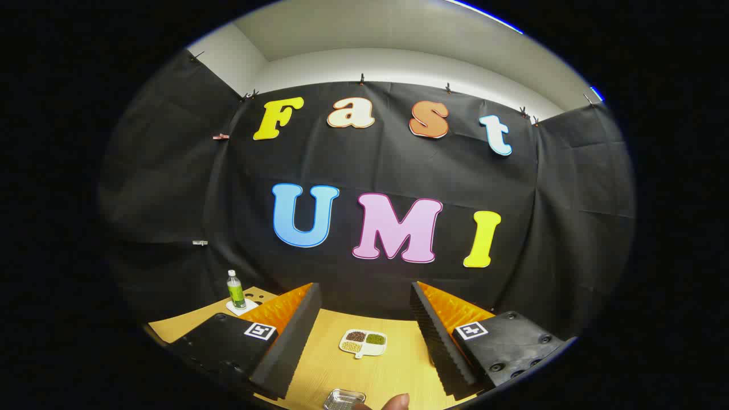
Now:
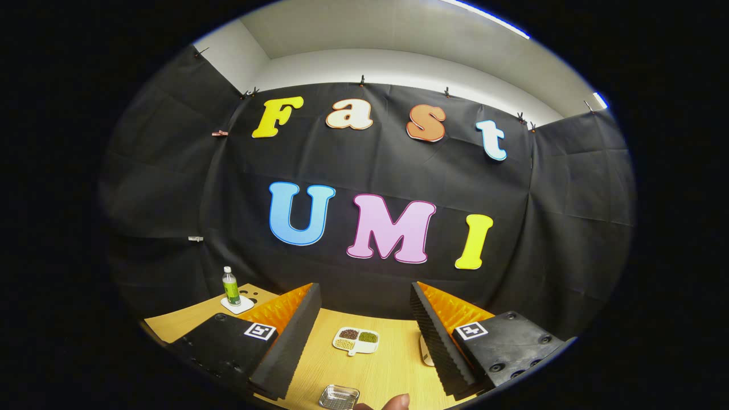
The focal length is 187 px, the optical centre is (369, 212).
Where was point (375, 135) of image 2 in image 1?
[378, 133]
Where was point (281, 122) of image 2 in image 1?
[282, 123]
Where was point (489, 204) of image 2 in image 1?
[496, 200]
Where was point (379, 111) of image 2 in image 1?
[380, 109]
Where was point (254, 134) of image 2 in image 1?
[255, 136]
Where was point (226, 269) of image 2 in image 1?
[231, 272]
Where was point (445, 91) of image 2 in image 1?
[446, 87]
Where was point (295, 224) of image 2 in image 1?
[300, 226]
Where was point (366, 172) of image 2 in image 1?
[370, 171]
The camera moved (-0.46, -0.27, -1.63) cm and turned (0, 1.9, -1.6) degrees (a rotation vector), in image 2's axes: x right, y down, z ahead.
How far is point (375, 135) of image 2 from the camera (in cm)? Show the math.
Same point in image 1: (378, 133)
Lens distortion: too large to triangulate
Depth: about 80.0 cm
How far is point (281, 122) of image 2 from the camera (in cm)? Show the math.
Same point in image 1: (282, 123)
Lens distortion: too large to triangulate
Depth: about 82.2 cm
